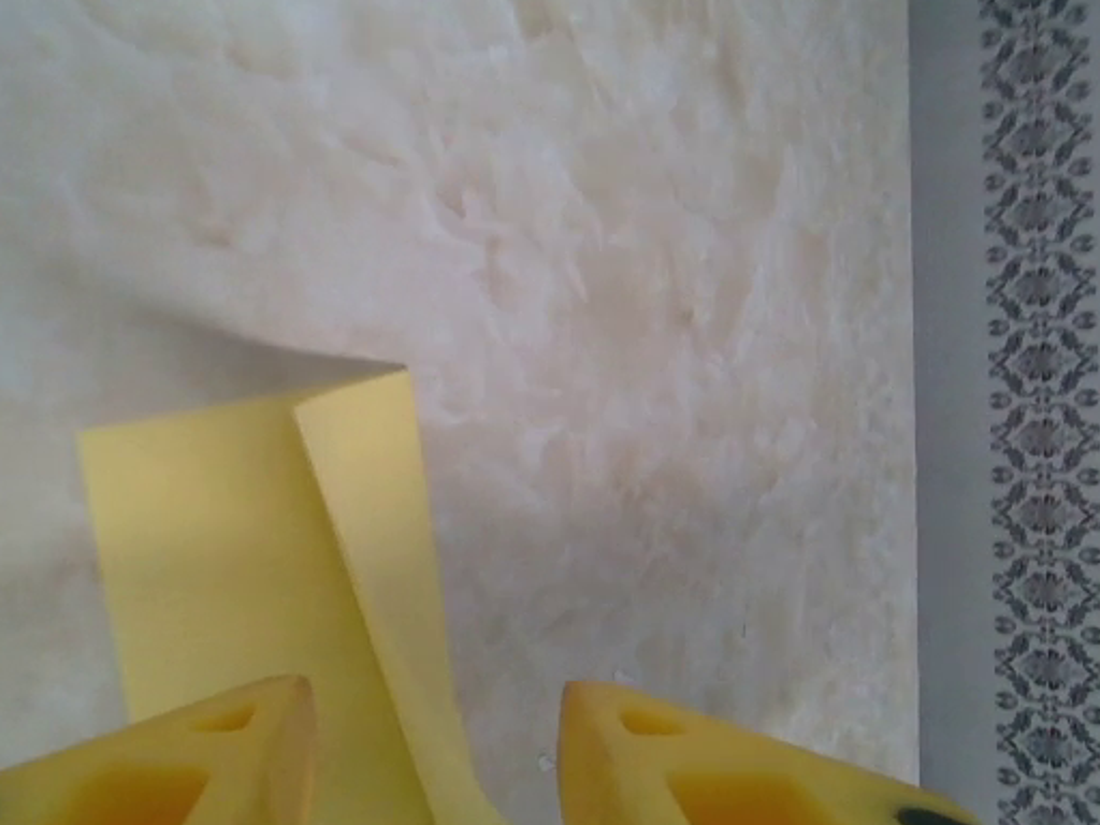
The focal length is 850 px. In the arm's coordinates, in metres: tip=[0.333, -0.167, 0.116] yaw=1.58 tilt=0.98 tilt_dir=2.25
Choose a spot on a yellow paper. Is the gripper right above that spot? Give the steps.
Yellow paper: at (265, 546)
Going straight down, the gripper lands at: (31, 620)
Error right in the picture ≈ 0.054 m
Error up in the picture ≈ 0.012 m
Picture right, in the arm's axes = (cos(yaw), sin(yaw)) = (cos(1.58), sin(1.58)) = (-0.009, 1.000)
Picture up, in the arm's axes = (-sin(yaw), cos(yaw)) = (-1.000, -0.009)
Move = error right * picture right + error up * picture up = 0.054 * (-0.009, 1.000) + 0.012 * (-1.000, -0.009) = (-0.012, 0.054) m
Target = tip + move = (0.333, -0.167) + (-0.012, 0.054) = (0.321, -0.113) m
Distance to move = sqrt((-0.012)^2 + 0.054^2) = 0.055 m
Lined up (within 0.02 m)? 0.055 >= 0.02, so no
